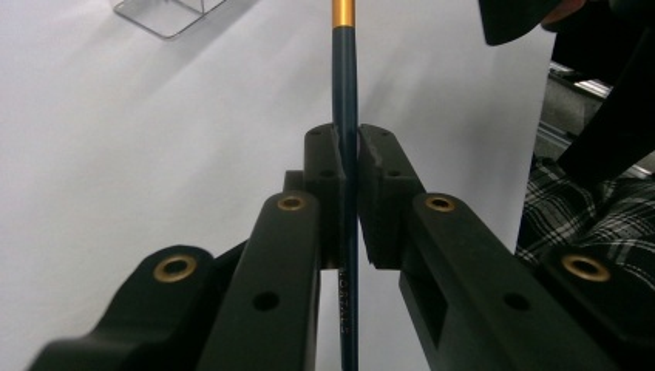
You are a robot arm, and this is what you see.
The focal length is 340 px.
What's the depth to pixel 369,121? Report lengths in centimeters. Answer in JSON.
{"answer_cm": 26.2}
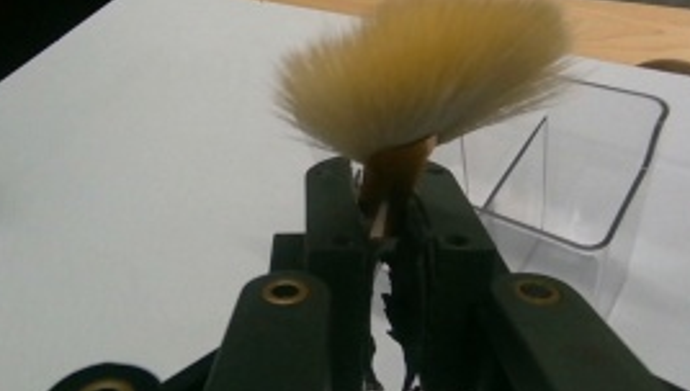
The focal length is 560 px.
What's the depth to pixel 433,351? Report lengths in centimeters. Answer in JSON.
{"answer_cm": 8.0}
